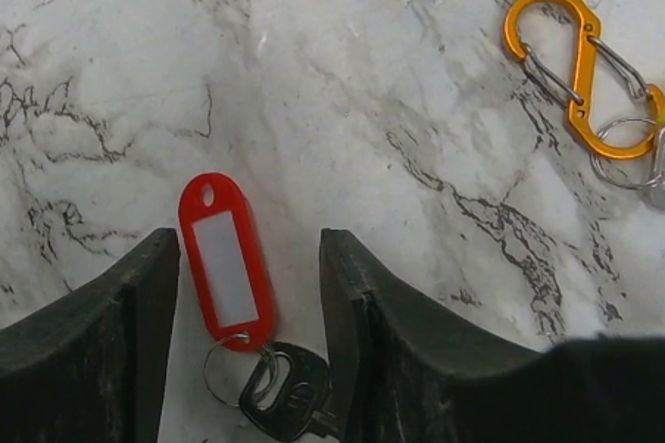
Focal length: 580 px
Prompt: Using pixel coordinates with the origin at the top-left corner, does the orange carabiner have a larger x value than the red tag near (221, 242)?
Response: yes

Prompt: Once the picture is rotated 180 degrees, which would have the larger top-origin y pixel value, the red tag near (221, 242) or the orange carabiner?
Response: the orange carabiner

Prompt: If a card slides sideways across the lens and the orange carabiner is still visible after the red tag near (221, 242) is hidden, which side did the card come from, right or left?
Response: left

